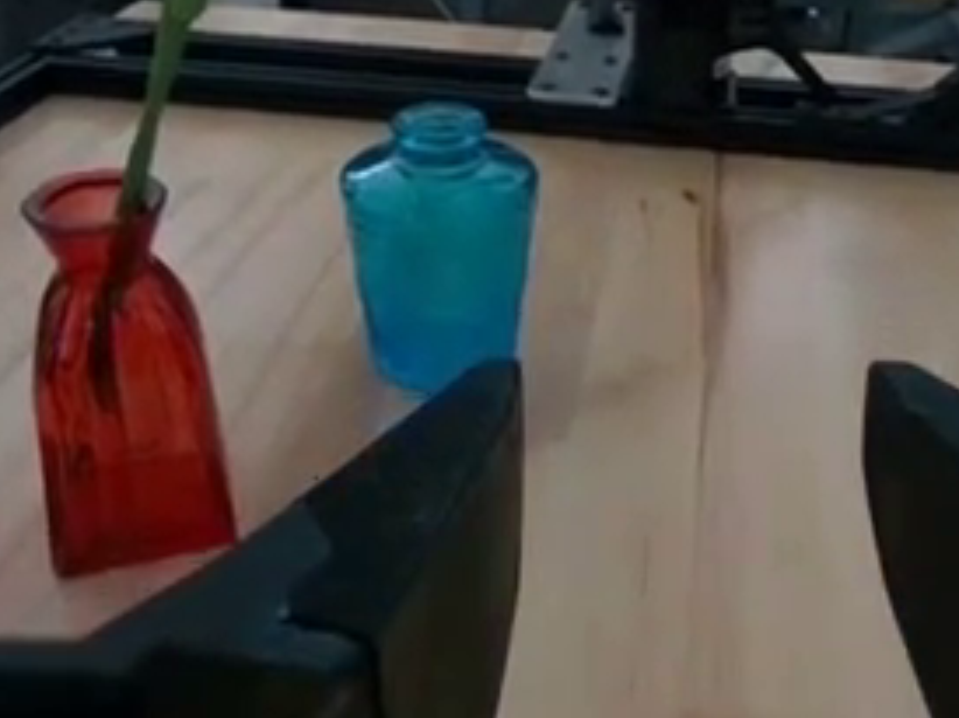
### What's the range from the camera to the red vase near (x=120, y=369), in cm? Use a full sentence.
Relative to the camera, the red vase near (x=120, y=369) sits at a depth of 31.5 cm.

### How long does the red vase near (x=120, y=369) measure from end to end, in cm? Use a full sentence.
Based on the photo, the length of the red vase near (x=120, y=369) is estimated at 11.6 cm.

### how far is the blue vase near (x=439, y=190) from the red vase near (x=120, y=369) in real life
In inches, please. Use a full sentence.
Measured point to point, the red vase near (x=120, y=369) and the blue vase near (x=439, y=190) are 4.7 in apart.

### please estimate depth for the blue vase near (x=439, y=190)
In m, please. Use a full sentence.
The distance between the lens and the blue vase near (x=439, y=190) is 0.390 m.

